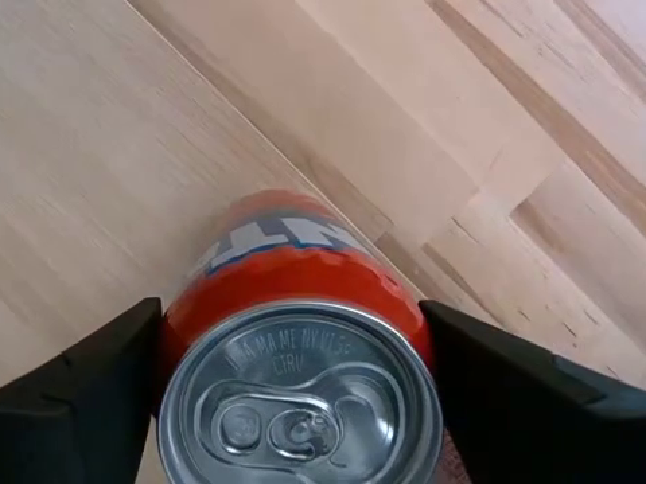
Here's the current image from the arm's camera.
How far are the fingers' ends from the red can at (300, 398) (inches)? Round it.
1

